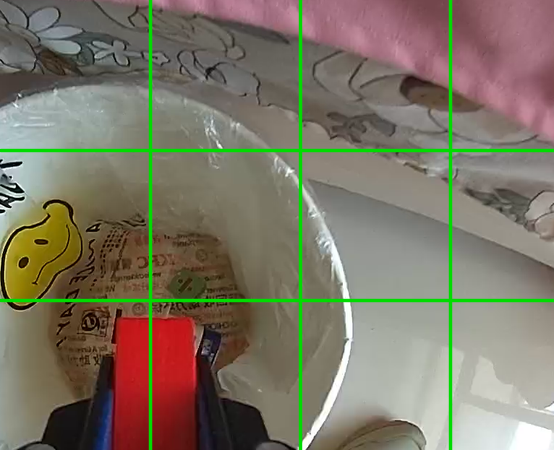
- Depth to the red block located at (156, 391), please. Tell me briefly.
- Estimated at 9.6 cm.
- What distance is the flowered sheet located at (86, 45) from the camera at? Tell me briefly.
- Roughly 19.4 cm.
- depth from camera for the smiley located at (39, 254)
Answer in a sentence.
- It's 32.4 cm away.
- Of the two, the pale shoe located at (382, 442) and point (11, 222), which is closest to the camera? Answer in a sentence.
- It's point (11, 222).
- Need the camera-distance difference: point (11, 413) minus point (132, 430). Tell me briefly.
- Roughly 16.4 cm farther from the camera.
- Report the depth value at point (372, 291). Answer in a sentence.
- Its depth is about 49.9 cm.
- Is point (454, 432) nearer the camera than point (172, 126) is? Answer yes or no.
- No.
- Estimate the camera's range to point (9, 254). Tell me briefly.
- 29.3 cm, roughly.
